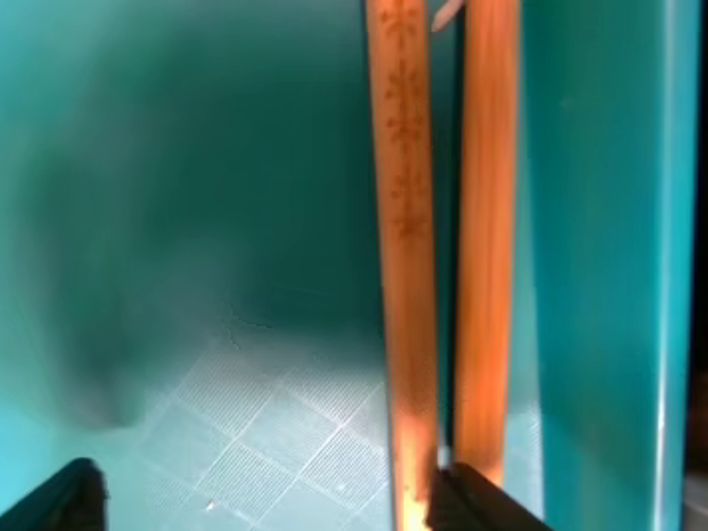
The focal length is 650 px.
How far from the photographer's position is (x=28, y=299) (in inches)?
3.87

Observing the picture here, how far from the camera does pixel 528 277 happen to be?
0.324ft

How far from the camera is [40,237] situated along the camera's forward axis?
0.10 m

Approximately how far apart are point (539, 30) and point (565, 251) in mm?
30

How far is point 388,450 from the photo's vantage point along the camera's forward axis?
0.357ft

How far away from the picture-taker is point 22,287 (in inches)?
3.84

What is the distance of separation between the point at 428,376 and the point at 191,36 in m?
0.06

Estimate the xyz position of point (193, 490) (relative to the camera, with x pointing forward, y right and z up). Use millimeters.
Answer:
(111, -28, -40)

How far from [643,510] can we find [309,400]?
0.05m

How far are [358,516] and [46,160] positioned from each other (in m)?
0.08

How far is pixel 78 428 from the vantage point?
0.11 metres

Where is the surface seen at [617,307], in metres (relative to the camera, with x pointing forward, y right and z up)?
(0.091, 0.035, -0.006)

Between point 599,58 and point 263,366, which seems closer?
point 599,58

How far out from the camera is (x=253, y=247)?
9.8 cm

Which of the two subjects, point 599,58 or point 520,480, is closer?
point 599,58

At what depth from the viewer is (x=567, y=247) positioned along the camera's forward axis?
0.09 meters

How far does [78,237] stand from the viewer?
3.77 inches

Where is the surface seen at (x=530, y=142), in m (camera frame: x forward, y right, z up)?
(0.094, 0.024, 0.017)

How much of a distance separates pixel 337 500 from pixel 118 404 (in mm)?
42
